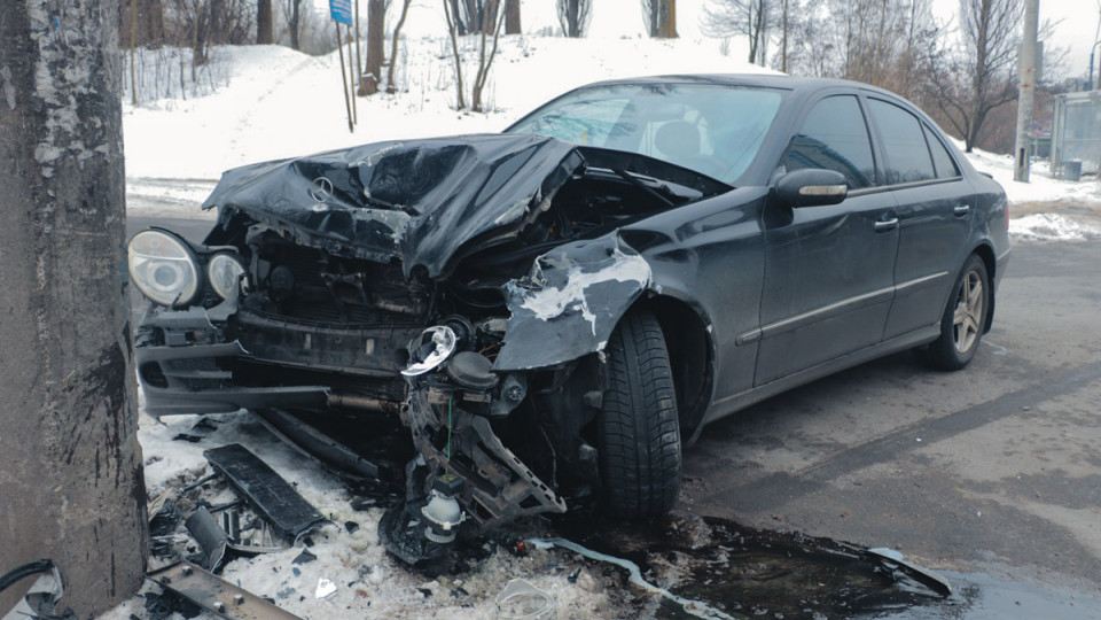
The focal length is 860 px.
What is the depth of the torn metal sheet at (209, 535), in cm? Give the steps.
Edges: (196, 509), (221, 565)
Physical size ≈ 19.4 cm
Apparent size = √((221 - 196)² + (565 - 509)²) = 61 px
Depth = focal length × physical size / apparent size = 860 × 19.4 / 61 = 273.5 cm
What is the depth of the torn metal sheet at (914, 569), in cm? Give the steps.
Edges: (866, 548), (952, 594)
Physical size ≈ 32.8 cm
Apparent size = √((952 - 866)² + (594 - 548)²) = 98 px
Depth = focal length × physical size / apparent size = 860 × 32.8 / 98 = 287.8 cm
